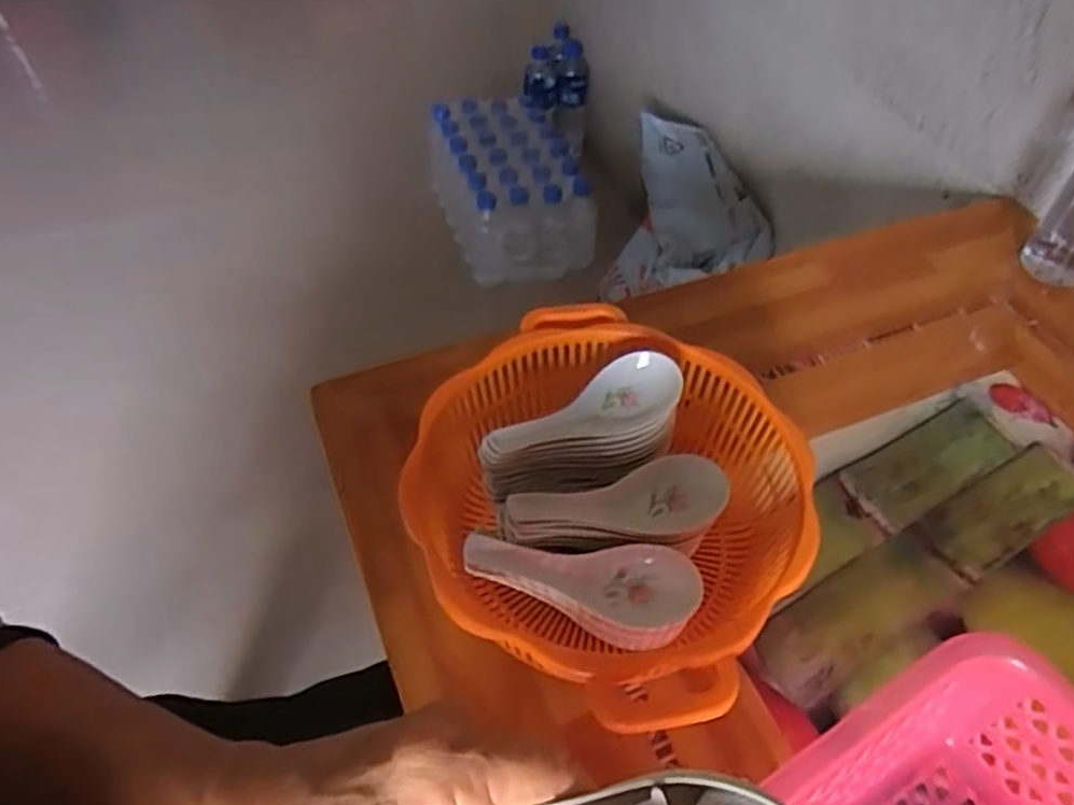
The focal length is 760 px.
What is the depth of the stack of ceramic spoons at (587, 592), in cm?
40.2
